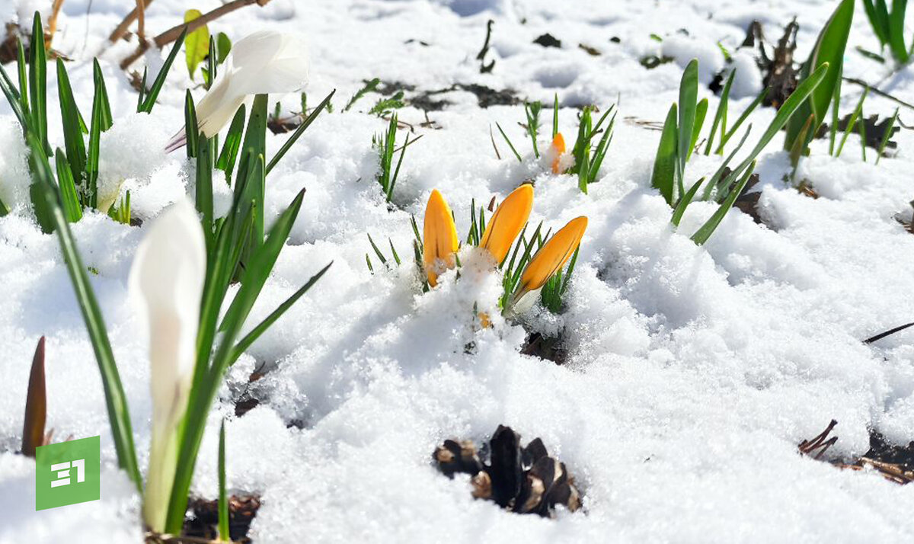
how long the white crocus bud at pixel 168,337 is? Use a full sentence.
=> The longest measurement of the white crocus bud at pixel 168,337 is around 9.1 centimeters.
Kindly provide the distance between the narrow green leaf at pixel 91,317 and the white crocus bud at pixel 168,337. Use a full sentence.
=> The actual distance between the narrow green leaf at pixel 91,317 and the white crocus bud at pixel 168,337 is close to 4.0 centimeters.
